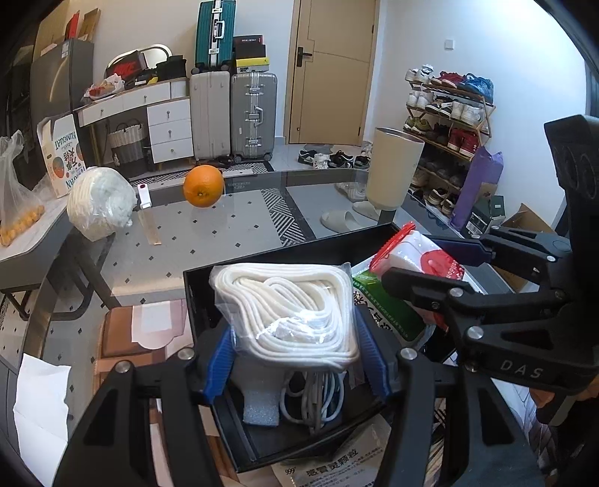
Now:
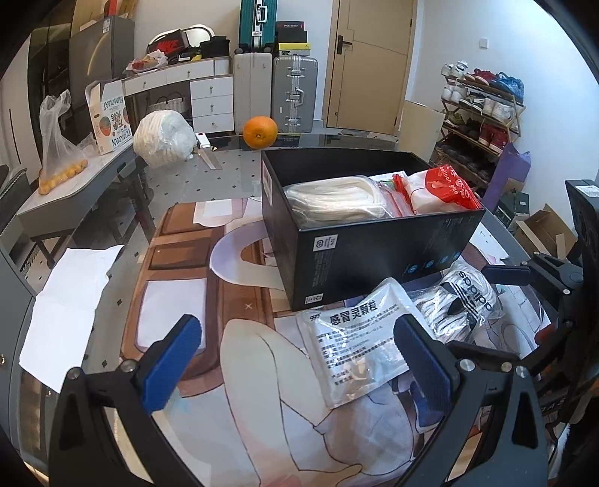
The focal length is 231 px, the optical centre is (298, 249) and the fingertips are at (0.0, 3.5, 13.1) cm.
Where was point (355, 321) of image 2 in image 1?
[333, 471]
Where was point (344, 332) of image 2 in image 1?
[323, 479]
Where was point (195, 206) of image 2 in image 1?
[132, 312]
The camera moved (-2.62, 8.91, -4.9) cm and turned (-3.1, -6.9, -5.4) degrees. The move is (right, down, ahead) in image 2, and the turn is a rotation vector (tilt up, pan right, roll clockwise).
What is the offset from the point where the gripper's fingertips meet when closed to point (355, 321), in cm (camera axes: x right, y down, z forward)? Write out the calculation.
Same point in image 1: (333, 471)
Lens distortion: too large to triangulate
Depth ≈ 14.3 cm
Right of the camera ≈ 3.7 cm
Down from the camera ≈ 4.8 cm
Offset = (right, down, depth) - fingertips = (3.7, 4.8, 14.3) - (0.0, 3.5, 13.1) = (3.7, 1.3, 1.2) cm
Between the fingers? maybe
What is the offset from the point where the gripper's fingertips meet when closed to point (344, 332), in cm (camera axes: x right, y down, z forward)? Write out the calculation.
Same point in image 1: (323, 479)
Lens distortion: too large to triangulate
Depth ≈ 14.0 cm
Right of the camera ≈ 3.0 cm
Down from the camera ≈ 5.4 cm
Offset = (right, down, depth) - fingertips = (3.0, 5.4, 14.0) - (0.0, 3.5, 13.1) = (3.0, 1.9, 0.9) cm
Between the fingers? no
